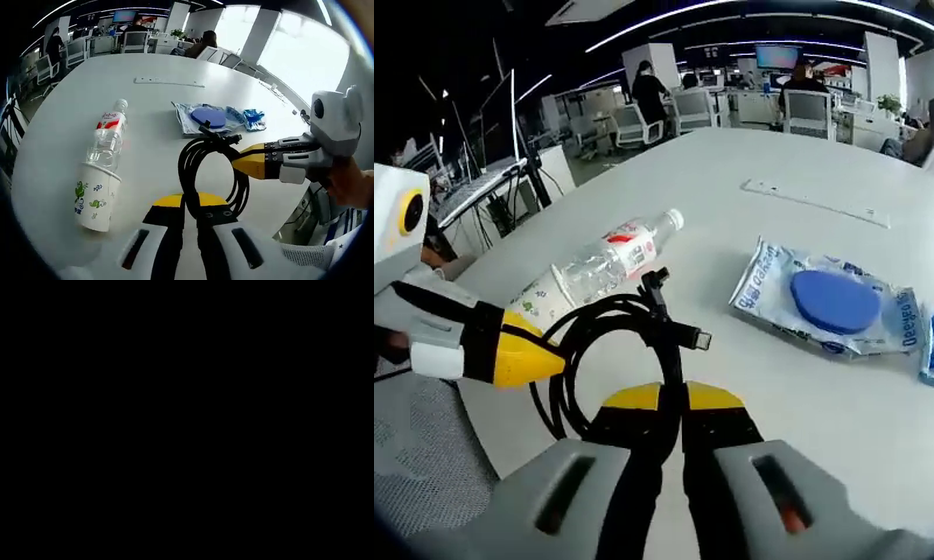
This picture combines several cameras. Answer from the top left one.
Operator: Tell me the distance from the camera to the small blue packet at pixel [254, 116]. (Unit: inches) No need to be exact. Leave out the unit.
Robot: 16
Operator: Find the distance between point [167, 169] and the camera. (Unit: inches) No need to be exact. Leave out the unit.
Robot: 9
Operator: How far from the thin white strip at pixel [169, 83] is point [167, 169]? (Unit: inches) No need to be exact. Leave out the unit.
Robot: 14
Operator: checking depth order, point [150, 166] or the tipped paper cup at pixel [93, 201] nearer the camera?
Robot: tipped paper cup at pixel [93, 201]
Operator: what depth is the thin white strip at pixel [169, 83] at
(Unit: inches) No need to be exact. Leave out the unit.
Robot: 18
